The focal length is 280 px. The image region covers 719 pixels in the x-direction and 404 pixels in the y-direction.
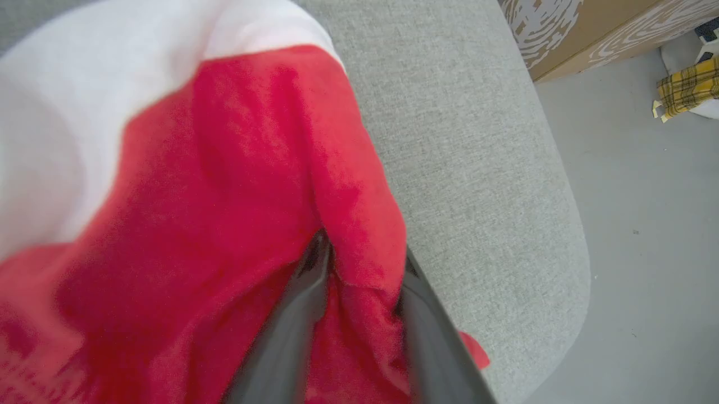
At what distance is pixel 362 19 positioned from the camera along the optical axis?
15.9cm

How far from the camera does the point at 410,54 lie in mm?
160
